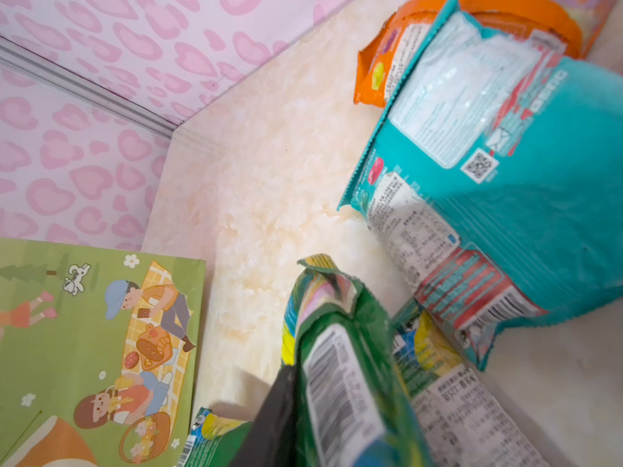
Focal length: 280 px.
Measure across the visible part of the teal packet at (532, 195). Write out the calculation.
Real size ≈ 14.0 cm
Edge pixels: (417, 52), (615, 299)
Apparent size = √((615 − 417)² + (299 − 52)²) = 317 px
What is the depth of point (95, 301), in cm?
24.9
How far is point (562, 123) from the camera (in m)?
0.110
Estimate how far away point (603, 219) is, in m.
0.099
